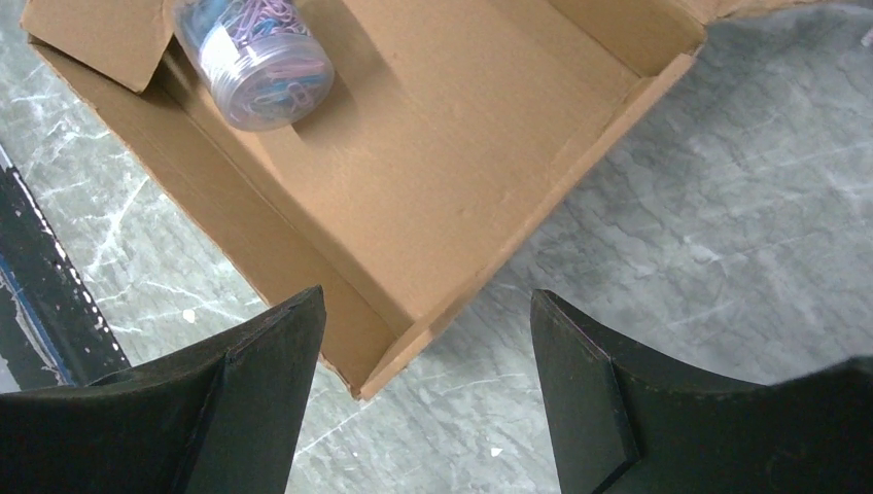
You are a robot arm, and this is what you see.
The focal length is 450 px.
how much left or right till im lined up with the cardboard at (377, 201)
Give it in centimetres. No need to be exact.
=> 3 centimetres left
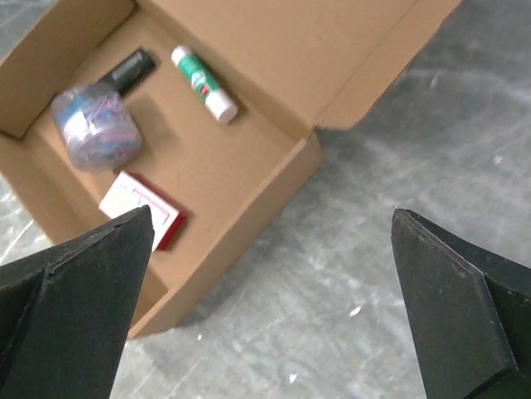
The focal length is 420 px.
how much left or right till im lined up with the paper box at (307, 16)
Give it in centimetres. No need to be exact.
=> 2 centimetres right
